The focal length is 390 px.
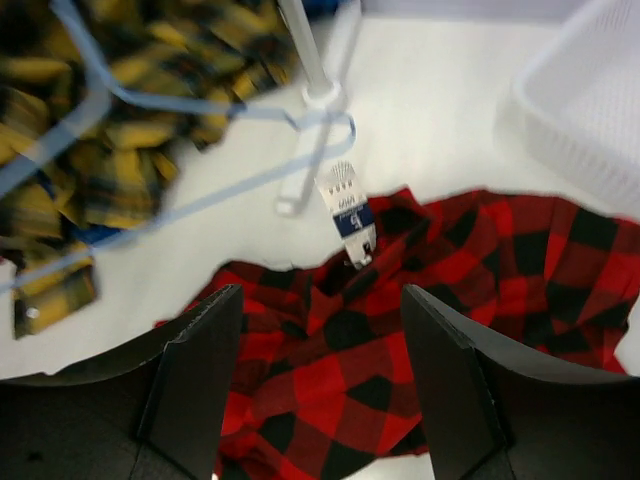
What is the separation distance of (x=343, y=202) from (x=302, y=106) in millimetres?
229

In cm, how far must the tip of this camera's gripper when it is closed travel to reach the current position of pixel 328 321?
18.1

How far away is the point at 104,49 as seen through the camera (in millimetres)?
564

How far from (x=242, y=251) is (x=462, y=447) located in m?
0.420

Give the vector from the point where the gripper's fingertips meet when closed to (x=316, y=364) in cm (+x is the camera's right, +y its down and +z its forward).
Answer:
(-0.4, 7.4, 15.5)

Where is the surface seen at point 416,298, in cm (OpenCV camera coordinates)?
(3.0, 1.8, 12.8)

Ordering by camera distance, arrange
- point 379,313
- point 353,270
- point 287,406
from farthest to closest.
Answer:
point 353,270 → point 379,313 → point 287,406

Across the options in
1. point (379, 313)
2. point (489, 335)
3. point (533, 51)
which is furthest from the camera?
point (533, 51)

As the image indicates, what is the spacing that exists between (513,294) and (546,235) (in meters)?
0.061

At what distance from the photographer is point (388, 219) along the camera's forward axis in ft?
1.323

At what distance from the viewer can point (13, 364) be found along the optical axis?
0.483m

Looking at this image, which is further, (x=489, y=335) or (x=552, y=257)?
(x=552, y=257)

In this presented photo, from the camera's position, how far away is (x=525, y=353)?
8.2 centimetres

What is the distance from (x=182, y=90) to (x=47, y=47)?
19.1 centimetres

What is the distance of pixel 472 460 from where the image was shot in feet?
0.262

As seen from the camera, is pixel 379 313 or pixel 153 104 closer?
pixel 379 313

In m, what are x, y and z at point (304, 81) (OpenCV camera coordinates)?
(-0.028, -0.236, 0.564)

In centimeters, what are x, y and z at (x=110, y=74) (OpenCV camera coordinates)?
(-27.8, -22.1, 50.4)

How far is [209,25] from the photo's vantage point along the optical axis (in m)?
0.557

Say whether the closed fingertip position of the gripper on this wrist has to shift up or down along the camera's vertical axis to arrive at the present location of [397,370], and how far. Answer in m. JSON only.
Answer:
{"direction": "down", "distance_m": 0.075}

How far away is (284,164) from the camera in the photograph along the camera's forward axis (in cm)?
51.9

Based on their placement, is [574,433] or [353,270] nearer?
[574,433]

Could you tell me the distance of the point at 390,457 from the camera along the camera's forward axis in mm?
369

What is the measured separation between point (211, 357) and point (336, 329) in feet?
0.694

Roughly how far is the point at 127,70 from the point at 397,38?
377 millimetres

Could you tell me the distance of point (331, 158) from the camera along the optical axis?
0.509 meters

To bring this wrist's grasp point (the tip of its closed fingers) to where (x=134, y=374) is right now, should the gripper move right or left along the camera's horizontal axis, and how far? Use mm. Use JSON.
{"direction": "left", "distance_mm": 33}
